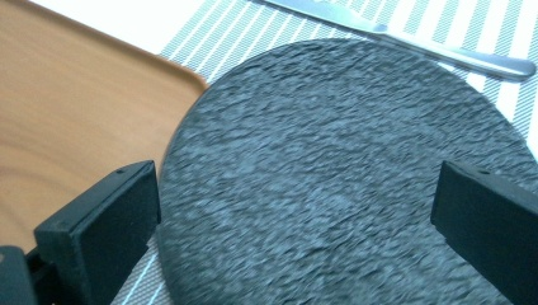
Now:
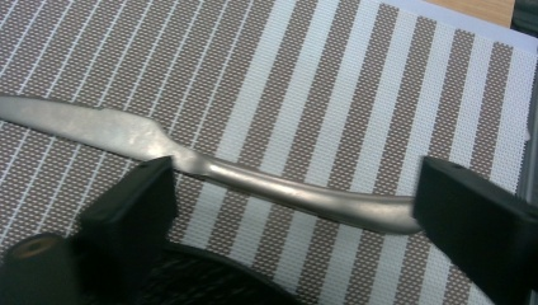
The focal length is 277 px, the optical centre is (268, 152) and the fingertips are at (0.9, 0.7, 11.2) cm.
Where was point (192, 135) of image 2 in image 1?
[374, 14]
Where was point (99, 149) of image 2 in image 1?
[317, 19]
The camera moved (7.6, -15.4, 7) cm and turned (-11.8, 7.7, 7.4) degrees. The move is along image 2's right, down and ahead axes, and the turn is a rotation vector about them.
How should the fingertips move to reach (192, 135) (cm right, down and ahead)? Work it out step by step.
Same point in image 1: (374, 14)
Lens distortion: small
Without the rotation = (374, 14) rotated by (11.8, -7.7, -7.4) degrees = (321, -71)
Disparity in y = -71 - 135 = -206 px
Pixels from centre = -71 - 152 = -223 px
Depth = (focal length * move down - pixels from centre * move ahead) / disparity = (277 * (-15.4) - (-223) * 7) / (-206) = (-4265.8 - (-1561)) / (-206) = -2704.8 / (-206) = 13.1 cm
Right of the camera = (x - centre x) * depth / focal length = (192 - 268) * 13.1 / 277 = -3.6 cm
Down from the camera = (y - centre y) * depth / focal length = (135 - 152) * 13.1 / 277 = -0.8 cm
From the fingertips = (right, down, depth) - fingertips = (-3.6, -0.8, 13.1) - (0.9, 0.7, 11.2) = (-4.5, -1.5, 1.9) cm
Between the fingers? no
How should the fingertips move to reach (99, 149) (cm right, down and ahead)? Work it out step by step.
Same point in image 1: (317, 19)
Lens distortion: small
Without the rotation = (317, 19) rotated by (11.8, -7.7, -7.4) degrees = (260, -62)
Disparity in y = -62 - 149 = -211 px
Pixels from centre = -62 - 152 = -214 px
Depth = (focal length * move down - pixels from centre * move ahead) / disparity = (277 * (-15.4) - (-214) * 7) / (-211) = (-4265.8 - (-1498)) / (-211) = -2767.8 / (-211) = 13.1 cm
Right of the camera = (x - centre x) * depth / focal length = (99 - 268) * 13.1 / 277 = -8.0 cm
Down from the camera = (y - centre y) * depth / focal length = (149 - 152) * 13.1 / 277 = -0.1 cm
From the fingertips = (right, down, depth) - fingertips = (-8.0, -0.1, 13.1) - (0.9, 0.7, 11.2) = (-8.9, -0.8, 1.9) cm
Between the fingers? no
